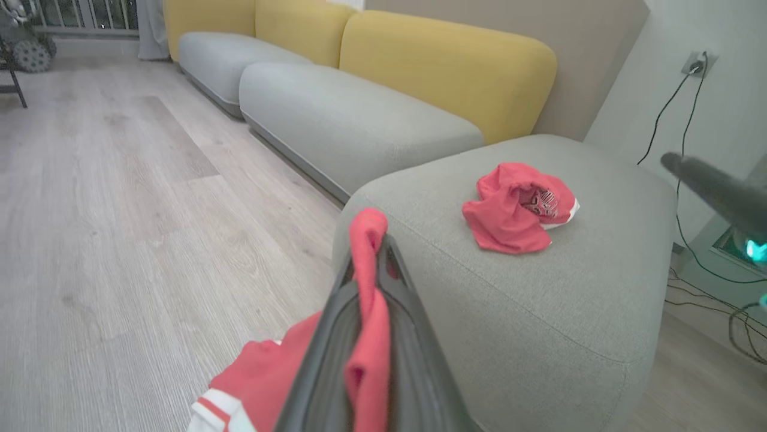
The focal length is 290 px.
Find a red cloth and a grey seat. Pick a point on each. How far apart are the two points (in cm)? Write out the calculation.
Red cloth: at (525, 201), depth ≈ 46.4 cm
Grey seat: at (217, 54), depth ≈ 162.8 cm
Offset in the image plane ≈ 143.4 cm
Depth offset = 162.8 - 46.4 = 116.4 cm
Straight-line distance = √(offset in the image plane² + depth offset²) = √(143.4² + 116.4²) = 184.7 cm
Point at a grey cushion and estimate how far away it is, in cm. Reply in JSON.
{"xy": [544, 317], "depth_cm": 38.6}
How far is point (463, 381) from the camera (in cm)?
45.7
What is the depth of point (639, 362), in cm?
35.7
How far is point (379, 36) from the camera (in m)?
1.52
